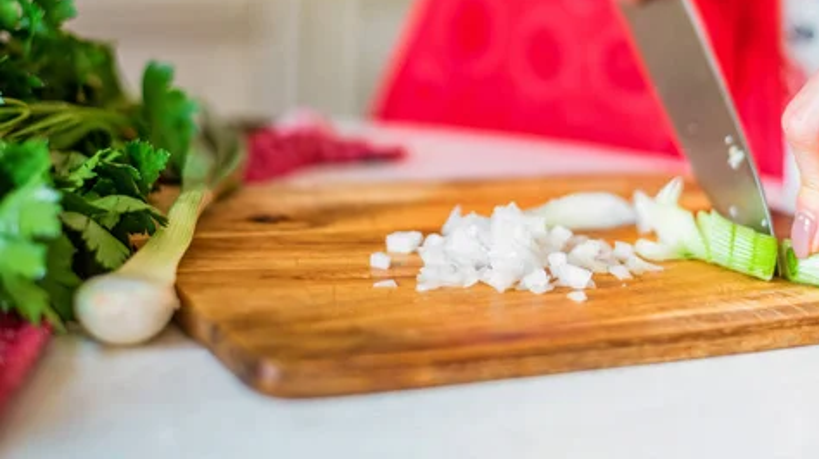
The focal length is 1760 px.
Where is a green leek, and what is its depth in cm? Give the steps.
Pixel: (163, 252)
Edges: (104, 340), (234, 132)
Span in pixels = sqrt((234 - 104)**2 + (340 - 132)**2) = 245 px
Physical span ~ 9.0 cm
Depth = focal length * physical span / span in pixels = 1760 * 9.0 / 245 = 64.7 cm
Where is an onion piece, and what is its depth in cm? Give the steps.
Pixel: (588, 211)
Edges: (529, 211), (634, 213)
Span in pixels = sqrt((634 - 529)**2 + (213 - 211)**2) = 105 px
Physical span ~ 4.7 cm
Depth = focal length * physical span / span in pixels = 1760 * 4.7 / 105 = 78.8 cm
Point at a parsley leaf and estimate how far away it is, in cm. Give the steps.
Pixel: (109, 201)
Edges: (85, 273), (128, 144)
Span in pixels = sqrt((128 - 85)**2 + (273 - 144)**2) = 136 px
Physical span ~ 5.1 cm
Depth = focal length * physical span / span in pixels = 1760 * 5.1 / 136 = 66.0 cm
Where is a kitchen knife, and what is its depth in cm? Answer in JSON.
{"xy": [697, 100], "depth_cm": 81.0}
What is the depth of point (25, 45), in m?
0.732
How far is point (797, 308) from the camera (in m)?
0.664
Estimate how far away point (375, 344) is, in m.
0.613
